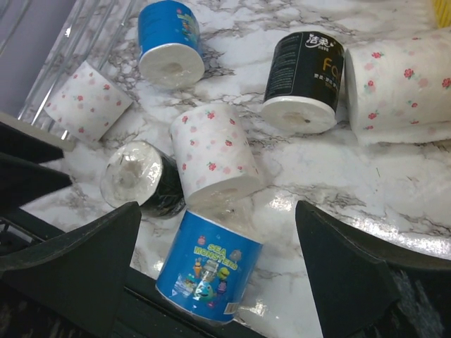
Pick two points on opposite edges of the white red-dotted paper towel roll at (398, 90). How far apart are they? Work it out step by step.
Real size: about 12.0 cm
Edges: (397, 40), (400, 142)
Size in pixels = sqrt((400 - 397)^2 + (142 - 40)^2) = 102 px
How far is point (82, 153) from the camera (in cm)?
57.5
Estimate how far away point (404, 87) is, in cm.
29.9
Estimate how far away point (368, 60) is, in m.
0.311
